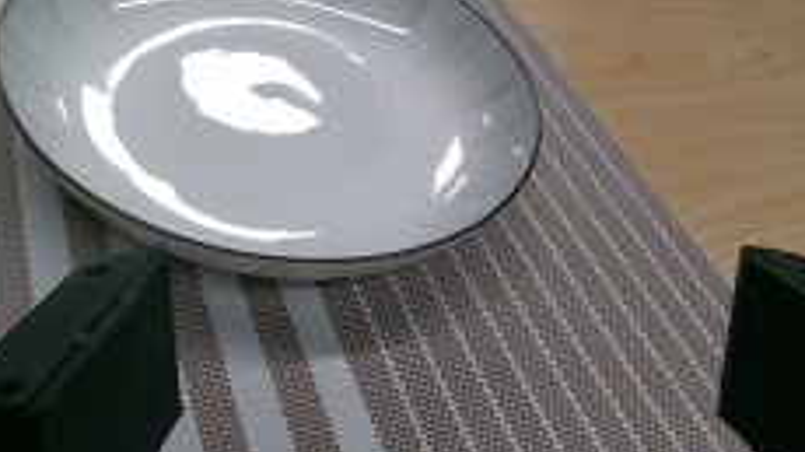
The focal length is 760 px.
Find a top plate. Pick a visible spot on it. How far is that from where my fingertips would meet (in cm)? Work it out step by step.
Where the fingertips would meet: at (454, 292), depth ≈ 11.2 cm
Top plate: at (267, 99), depth ≈ 27.8 cm
Forward = object depth - fingertip depth = 27.8 - 11.2 = 16.6 cm
Right of the fingertips ≈ -5.2 cm
Down from the fingertips ≈ -6.1 cm
Distance = √(forward² + right² + down²) = √(16.6² + (-5.2)² + (-6.1)²) = 18.4 cm
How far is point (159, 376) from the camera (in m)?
0.088
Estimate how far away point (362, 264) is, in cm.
20.9
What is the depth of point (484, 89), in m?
0.288
